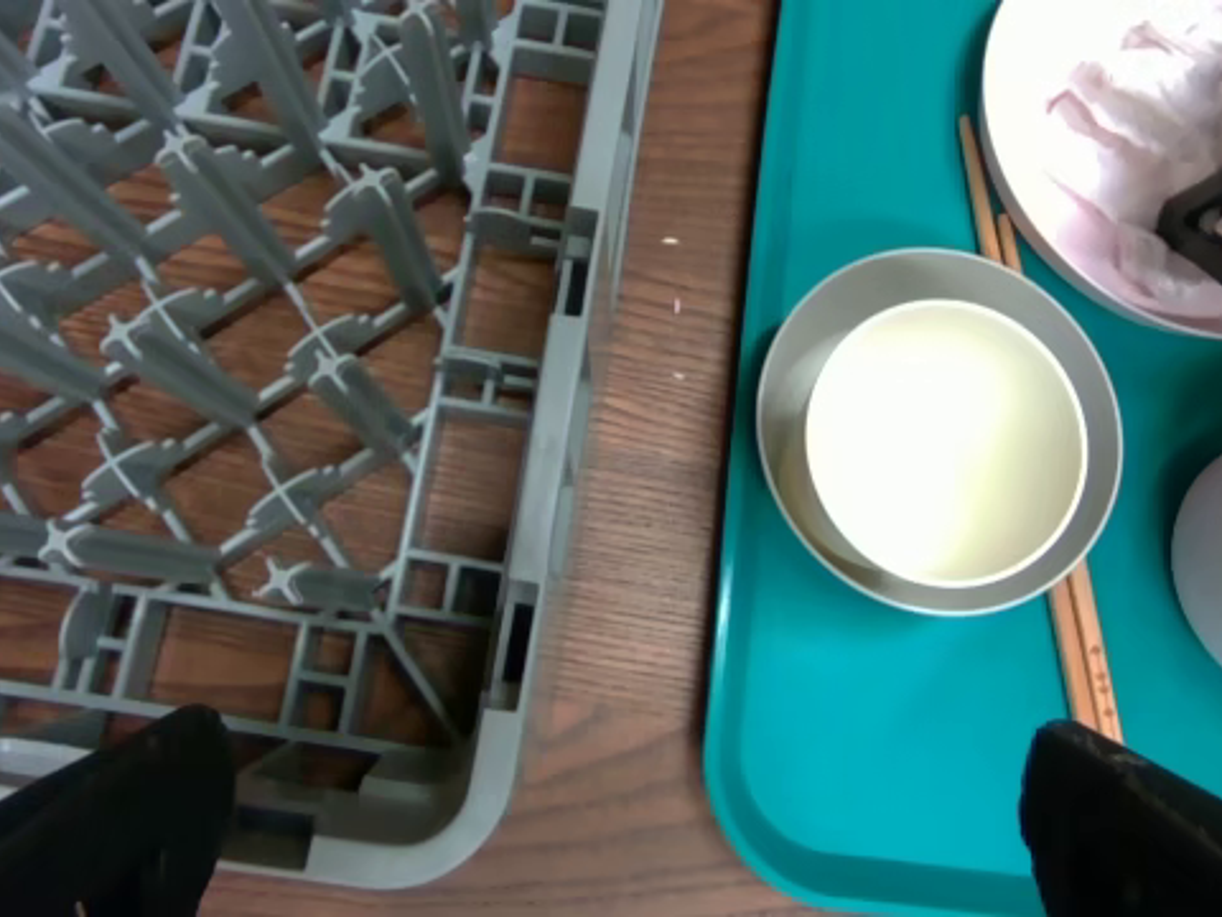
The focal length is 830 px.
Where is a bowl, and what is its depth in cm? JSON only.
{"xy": [915, 276], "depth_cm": 27.6}
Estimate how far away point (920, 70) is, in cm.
34.3
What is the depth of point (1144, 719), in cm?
29.8
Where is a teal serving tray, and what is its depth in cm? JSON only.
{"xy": [879, 704], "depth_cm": 29.3}
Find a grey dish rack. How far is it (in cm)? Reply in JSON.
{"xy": [72, 90], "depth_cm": 29.0}
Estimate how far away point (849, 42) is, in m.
0.342
